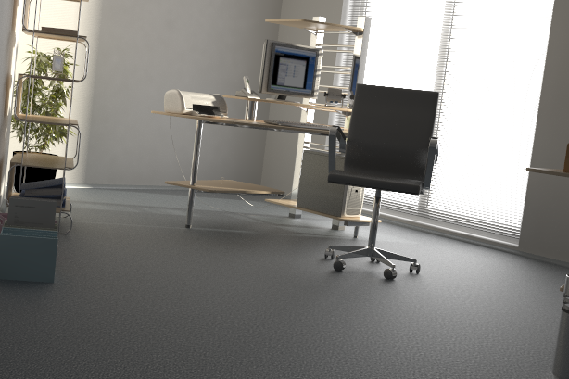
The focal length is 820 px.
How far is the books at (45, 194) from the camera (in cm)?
493.0
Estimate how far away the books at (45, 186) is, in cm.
492.3
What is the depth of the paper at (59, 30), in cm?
495.0
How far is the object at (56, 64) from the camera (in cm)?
486.6
